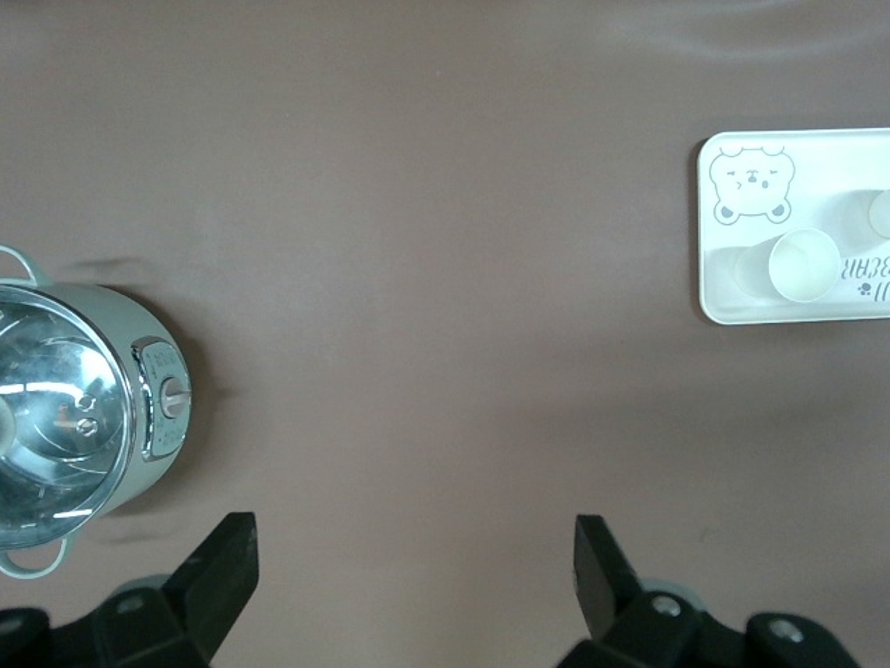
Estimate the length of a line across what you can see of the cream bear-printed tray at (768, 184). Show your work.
Actual span: about 22.2 cm
Opposite edges: (794, 131), (794, 320)
Apparent span = 320 - 131 = 189 px
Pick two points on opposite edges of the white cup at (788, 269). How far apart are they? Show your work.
Actual span: about 7.2 cm
Opposite edges: (777, 237), (801, 303)
Apparent span = sqrt((801 - 777)^2 + (303 - 237)^2) = 70 px
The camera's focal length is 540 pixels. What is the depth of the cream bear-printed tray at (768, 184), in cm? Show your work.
Depth = focal length * actual span / apparent span = 540 * 22.2 / 189 = 63.4 cm
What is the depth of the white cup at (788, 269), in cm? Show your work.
Depth = focal length * actual span / apparent span = 540 * 7.2 / 70 = 55.5 cm
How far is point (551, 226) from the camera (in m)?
0.62
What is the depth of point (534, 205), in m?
0.62
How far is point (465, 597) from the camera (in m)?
0.65
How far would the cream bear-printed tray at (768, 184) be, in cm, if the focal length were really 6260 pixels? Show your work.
Depth = focal length * actual span / apparent span = 6260 * 22.2 / 189 = 735.3 cm
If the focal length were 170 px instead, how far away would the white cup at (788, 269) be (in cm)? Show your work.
Depth = focal length * actual span / apparent span = 170 * 7.2 / 70 = 17.5 cm
